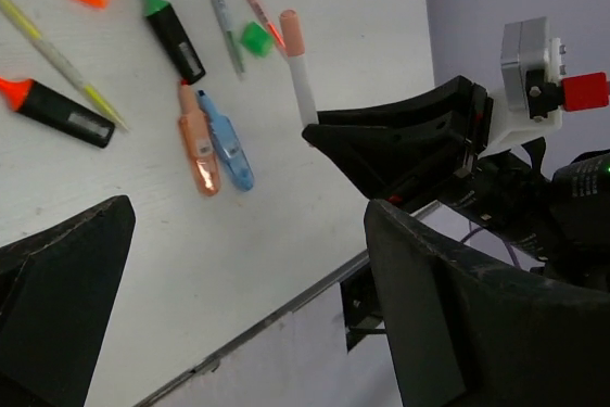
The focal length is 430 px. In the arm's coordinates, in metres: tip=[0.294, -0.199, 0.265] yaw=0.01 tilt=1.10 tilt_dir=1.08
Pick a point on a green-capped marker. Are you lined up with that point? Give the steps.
Green-capped marker: at (157, 11)
Spot straight below the gripper: (41, 182)
Offset right in the image: about 0.087 m
Offset up in the image: about 0.148 m
Image right, in the arm's axes = (cos(yaw), sin(yaw)) = (cos(0.01), sin(0.01)) = (1.000, 0.010)
Image up, in the arm's axes = (-sin(yaw), cos(yaw)) = (-0.010, 1.000)
Move = offset right * image right + offset up * image up = 0.087 * (1.000, 0.010) + 0.148 * (-0.010, 1.000) = (0.086, 0.149) m
Goal = tip + move = (0.294, -0.199) + (0.086, 0.149) = (0.380, -0.050) m
Distance to move = sqrt(0.086^2 + 0.149^2) = 0.172 m
Lined up (within 0.02 m)? 0.172 >= 0.02, so no
